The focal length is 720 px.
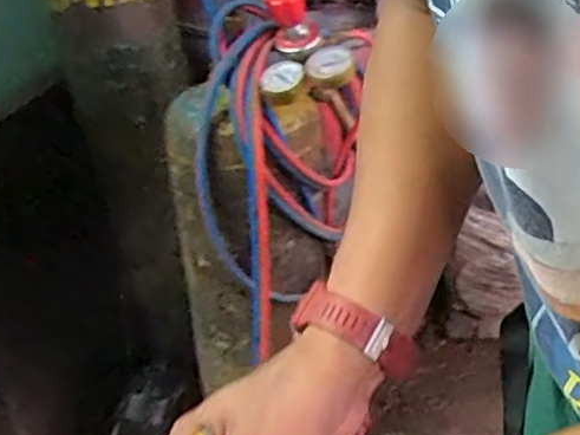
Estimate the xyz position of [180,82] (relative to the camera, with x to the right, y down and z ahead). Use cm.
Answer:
(-21.3, -27.0, 146.6)

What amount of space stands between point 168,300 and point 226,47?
73.6 cm

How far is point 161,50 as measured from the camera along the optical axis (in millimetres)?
1417

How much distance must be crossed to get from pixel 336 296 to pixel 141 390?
106.7 centimetres

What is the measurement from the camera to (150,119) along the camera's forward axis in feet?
4.732

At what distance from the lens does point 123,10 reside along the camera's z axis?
1.349m

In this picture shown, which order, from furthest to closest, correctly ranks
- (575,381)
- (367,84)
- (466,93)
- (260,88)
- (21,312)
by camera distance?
(21,312), (260,88), (367,84), (575,381), (466,93)

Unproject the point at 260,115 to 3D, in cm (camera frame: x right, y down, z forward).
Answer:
(-4.1, -15.3, 107.9)

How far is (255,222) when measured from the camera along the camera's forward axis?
111.2 centimetres

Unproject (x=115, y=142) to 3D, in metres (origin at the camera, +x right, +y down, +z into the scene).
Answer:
(-0.330, -0.146, 1.440)

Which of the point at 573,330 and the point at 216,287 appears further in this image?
the point at 216,287

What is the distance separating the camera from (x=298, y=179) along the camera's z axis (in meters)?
1.172

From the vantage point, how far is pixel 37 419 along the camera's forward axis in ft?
4.842

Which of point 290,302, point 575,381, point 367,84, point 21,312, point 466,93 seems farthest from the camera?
point 21,312

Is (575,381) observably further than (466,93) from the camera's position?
Yes

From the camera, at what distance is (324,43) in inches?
42.38

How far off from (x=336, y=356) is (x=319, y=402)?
0.026 metres

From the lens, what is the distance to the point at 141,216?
1569 millimetres

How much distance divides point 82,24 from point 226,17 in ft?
1.165

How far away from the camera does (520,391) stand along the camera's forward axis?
23.38 inches

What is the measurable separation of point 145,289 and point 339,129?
63.8cm

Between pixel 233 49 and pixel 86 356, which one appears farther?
pixel 86 356

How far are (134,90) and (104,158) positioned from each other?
147 millimetres
